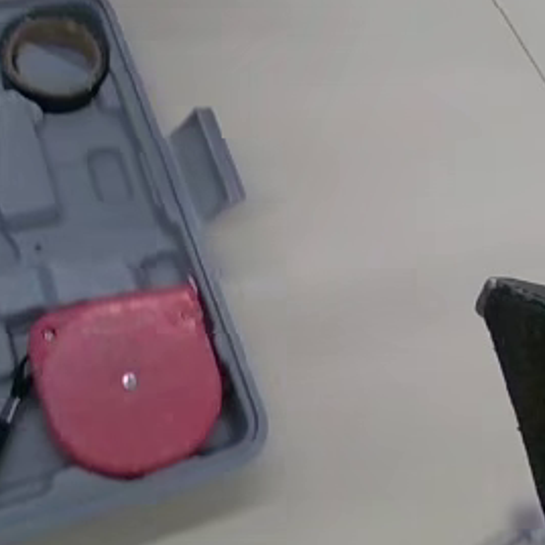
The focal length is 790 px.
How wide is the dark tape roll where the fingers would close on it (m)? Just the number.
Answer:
0.041
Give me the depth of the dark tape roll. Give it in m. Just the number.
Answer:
0.314
